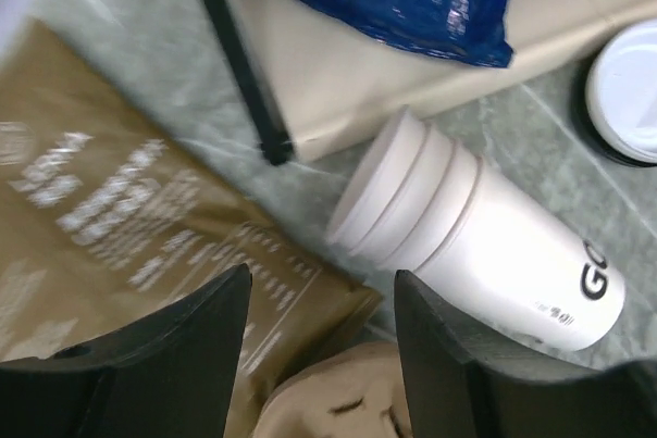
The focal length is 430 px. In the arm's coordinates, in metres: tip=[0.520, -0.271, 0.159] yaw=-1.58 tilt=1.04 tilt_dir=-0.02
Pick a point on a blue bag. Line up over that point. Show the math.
Blue bag: pixel (439, 11)
Where the gripper would land: (324, 286)
Error right in the image ≈ 0.063 m
Error up in the image ≈ 0.155 m
Image right, in the arm's axes = (cos(yaw), sin(yaw)) = (cos(-1.58), sin(-1.58)) = (-0.009, -1.000)
Image up, in the arm's axes = (-sin(yaw), cos(yaw)) = (1.000, -0.009)
Move = error right · image right + error up · image up = 0.063 · (-0.009, -1.000) + 0.155 · (1.000, -0.009) = (0.154, -0.064) m
New position = tip + move = (0.520, -0.271) + (0.154, -0.064) = (0.674, -0.335) m
Length of the move = √(0.154² + (-0.064)²) = 0.167 m
Lined up before the move (within 0.02 m)? 0.167 ≥ 0.02, so no
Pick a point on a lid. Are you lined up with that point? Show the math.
Lid: pixel (637, 82)
Where the gripper would land: (324, 286)
Error right in the image ≈ 0.205 m
Error up in the image ≈ 0.137 m
Image right, in the arm's axes = (cos(yaw), sin(yaw)) = (cos(-1.58), sin(-1.58)) = (-0.009, -1.000)
Image up, in the arm's axes = (-sin(yaw), cos(yaw)) = (1.000, -0.009)
Move = error right · image right + error up · image up = 0.205 · (-0.009, -1.000) + 0.137 · (1.000, -0.009) = (0.135, -0.206) m
New position = tip + move = (0.520, -0.271) + (0.135, -0.206) = (0.655, -0.477) m
Length of the move = √(0.135² + (-0.206)²) = 0.246 m
Lined up (within 0.02 m)? 0.246 ≥ 0.02, so no
